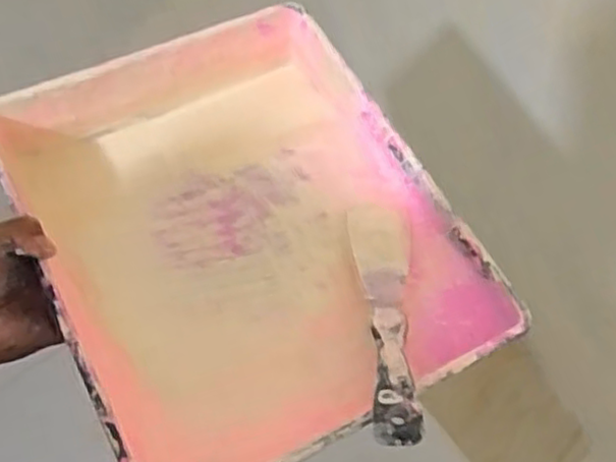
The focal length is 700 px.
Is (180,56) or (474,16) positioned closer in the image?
(180,56)

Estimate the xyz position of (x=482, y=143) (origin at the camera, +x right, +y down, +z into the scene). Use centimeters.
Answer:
(27.6, -13.8, 107.7)

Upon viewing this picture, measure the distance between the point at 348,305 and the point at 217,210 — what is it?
0.444ft

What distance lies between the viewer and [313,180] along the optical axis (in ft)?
1.932

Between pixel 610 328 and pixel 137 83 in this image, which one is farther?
pixel 610 328

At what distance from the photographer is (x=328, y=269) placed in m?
0.533

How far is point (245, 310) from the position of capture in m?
0.521

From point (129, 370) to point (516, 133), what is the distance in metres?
0.722

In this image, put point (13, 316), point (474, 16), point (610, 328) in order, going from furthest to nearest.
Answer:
point (610, 328)
point (474, 16)
point (13, 316)

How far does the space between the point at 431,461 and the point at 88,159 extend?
87.1cm

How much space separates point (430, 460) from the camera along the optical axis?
123.7 centimetres

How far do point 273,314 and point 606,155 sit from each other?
58.1 cm

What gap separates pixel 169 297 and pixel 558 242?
716mm

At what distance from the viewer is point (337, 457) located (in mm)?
1259

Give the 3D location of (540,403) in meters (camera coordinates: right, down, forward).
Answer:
(0.456, 0.337, 1.343)

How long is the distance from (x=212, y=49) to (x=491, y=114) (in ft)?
1.848

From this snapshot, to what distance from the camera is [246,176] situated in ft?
1.931

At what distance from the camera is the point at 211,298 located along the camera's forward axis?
527 mm

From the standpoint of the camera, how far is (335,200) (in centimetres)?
57.5

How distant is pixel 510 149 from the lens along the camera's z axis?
1.042 m

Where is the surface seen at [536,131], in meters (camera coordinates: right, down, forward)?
(0.335, -0.146, 0.990)

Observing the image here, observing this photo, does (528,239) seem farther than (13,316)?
Yes

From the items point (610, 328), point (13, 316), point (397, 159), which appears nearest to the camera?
point (13, 316)
